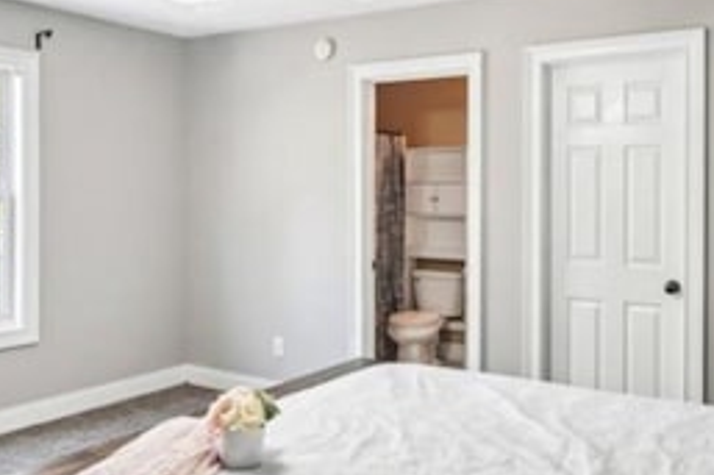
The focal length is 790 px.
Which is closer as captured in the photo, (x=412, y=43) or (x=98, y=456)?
(x=98, y=456)

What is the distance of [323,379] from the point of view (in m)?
3.06

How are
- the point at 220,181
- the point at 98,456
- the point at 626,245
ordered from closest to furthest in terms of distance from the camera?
the point at 98,456 → the point at 626,245 → the point at 220,181

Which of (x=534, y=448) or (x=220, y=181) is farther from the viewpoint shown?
(x=220, y=181)

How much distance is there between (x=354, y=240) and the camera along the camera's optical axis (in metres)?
4.90

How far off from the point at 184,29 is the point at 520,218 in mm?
2649

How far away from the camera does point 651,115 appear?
3862 mm

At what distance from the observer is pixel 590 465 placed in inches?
77.2

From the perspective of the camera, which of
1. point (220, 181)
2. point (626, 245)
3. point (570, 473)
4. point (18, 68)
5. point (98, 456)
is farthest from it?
point (220, 181)

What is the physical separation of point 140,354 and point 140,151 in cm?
136

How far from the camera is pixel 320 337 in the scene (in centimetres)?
511

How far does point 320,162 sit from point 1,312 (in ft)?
6.74

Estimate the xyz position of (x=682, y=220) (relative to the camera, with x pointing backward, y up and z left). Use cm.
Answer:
(-375, 9, -159)

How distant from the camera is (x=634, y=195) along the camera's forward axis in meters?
3.91

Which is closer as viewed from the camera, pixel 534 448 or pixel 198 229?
pixel 534 448

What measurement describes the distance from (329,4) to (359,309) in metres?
1.83

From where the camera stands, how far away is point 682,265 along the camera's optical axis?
3.75 meters

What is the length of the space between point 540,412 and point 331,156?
2852mm

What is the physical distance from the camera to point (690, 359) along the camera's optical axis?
370cm

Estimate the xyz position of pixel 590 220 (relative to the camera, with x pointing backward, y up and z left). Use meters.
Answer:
(-4.05, 0.09, -1.23)

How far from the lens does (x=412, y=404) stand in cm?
249

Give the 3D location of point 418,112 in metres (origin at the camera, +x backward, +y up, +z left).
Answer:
(-6.40, 1.03, -0.52)

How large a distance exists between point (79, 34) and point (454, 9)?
2322 mm
